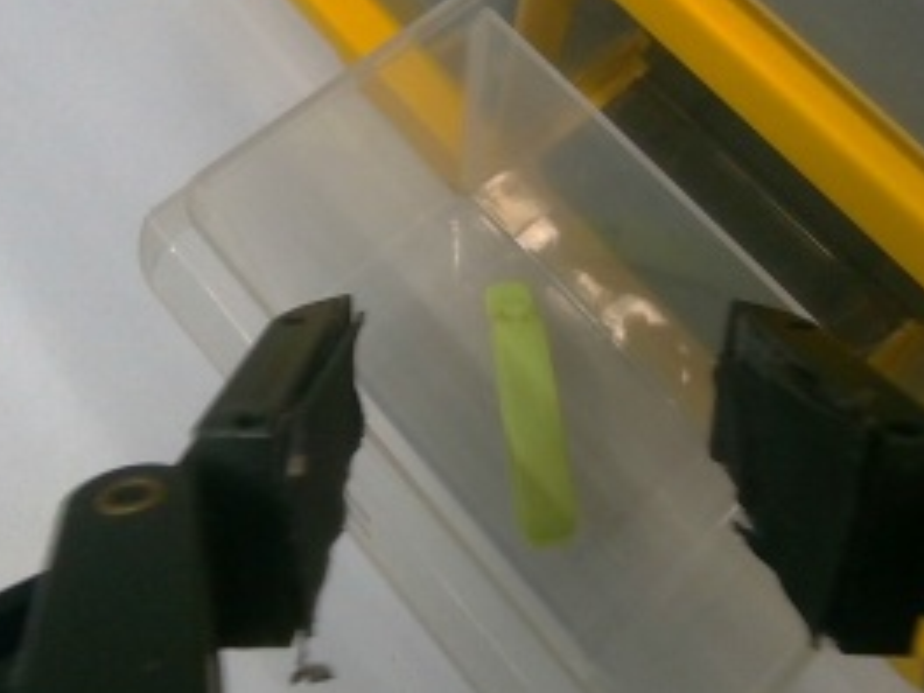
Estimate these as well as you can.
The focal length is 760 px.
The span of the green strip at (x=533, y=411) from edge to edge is 1.5 centimetres.
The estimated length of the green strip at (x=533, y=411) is 6.7 centimetres.
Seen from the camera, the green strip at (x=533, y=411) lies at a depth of 18.7 centimetres.
